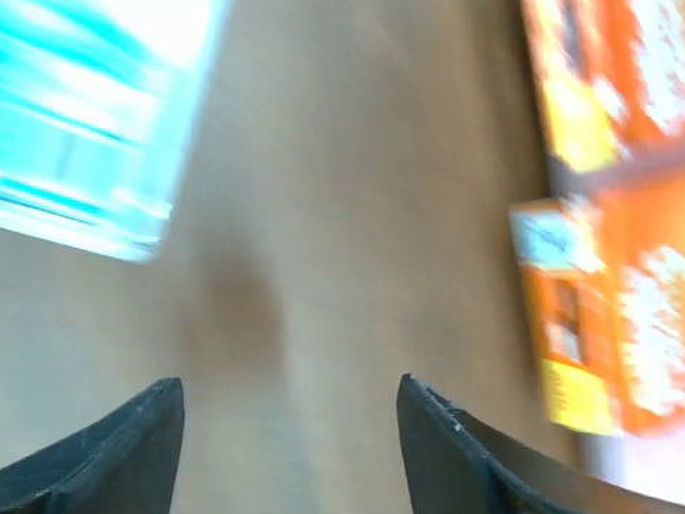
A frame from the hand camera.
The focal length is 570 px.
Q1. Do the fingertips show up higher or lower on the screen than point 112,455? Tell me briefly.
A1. In the image, the fingertips appear higher than point 112,455.

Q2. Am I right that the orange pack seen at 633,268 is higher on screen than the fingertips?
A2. Yes.

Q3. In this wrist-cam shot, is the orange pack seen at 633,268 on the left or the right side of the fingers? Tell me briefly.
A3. For the orange pack seen at 633,268, it's right.

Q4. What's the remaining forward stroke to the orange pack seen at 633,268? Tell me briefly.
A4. 7.6 cm along the approach axis.

